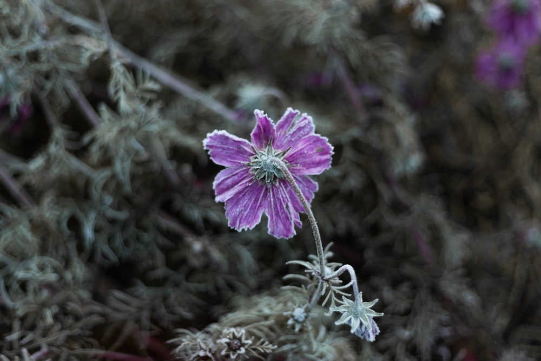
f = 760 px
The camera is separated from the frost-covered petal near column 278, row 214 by 29 cm.
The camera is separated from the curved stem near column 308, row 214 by 26 cm.
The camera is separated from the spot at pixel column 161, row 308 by 39 cm.
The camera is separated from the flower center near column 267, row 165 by 29 cm.
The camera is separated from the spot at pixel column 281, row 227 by 28 cm.
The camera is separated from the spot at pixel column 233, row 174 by 29 cm.
